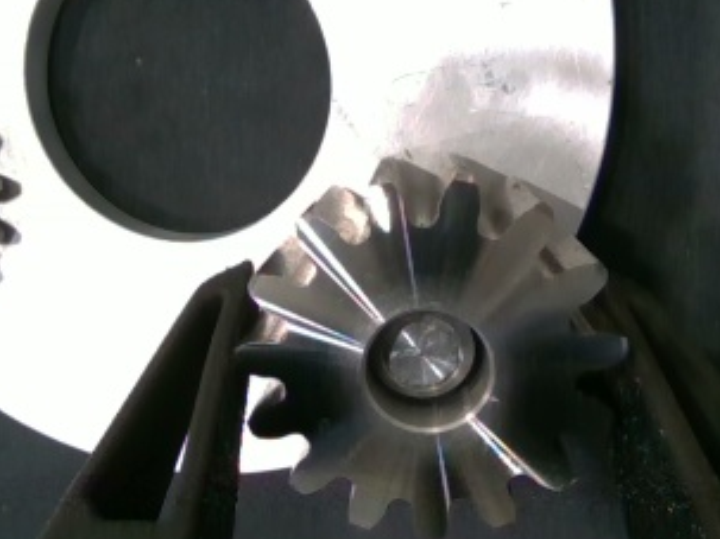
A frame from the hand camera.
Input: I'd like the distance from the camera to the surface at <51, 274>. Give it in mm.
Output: It's 133mm away.
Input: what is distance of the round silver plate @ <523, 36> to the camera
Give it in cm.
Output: It's roughly 12cm from the lens.
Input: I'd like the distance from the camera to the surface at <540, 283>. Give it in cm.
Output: Depth: 9cm.
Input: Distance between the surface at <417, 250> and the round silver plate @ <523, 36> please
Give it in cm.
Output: Straight line: 4cm.
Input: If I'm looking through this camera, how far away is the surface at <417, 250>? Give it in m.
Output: Maybe 0.09m.
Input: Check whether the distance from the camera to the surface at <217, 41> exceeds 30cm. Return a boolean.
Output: false
